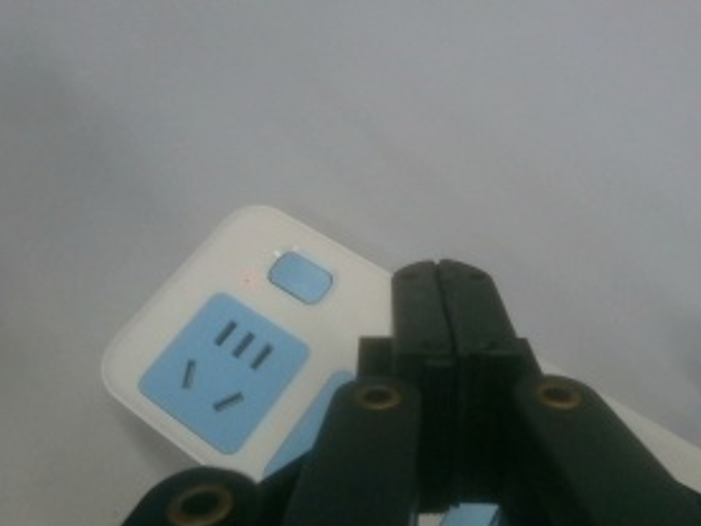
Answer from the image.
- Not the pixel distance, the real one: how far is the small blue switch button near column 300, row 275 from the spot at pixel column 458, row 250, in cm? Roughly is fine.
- About 6 cm.
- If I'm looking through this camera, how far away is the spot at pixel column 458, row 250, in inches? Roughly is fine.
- About 8 in.
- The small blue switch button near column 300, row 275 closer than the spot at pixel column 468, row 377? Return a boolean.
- False
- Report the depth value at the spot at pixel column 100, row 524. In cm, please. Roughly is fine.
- About 16 cm.
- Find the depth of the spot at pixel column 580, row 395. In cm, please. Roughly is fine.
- About 7 cm.
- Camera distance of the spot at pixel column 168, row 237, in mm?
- About 204 mm.
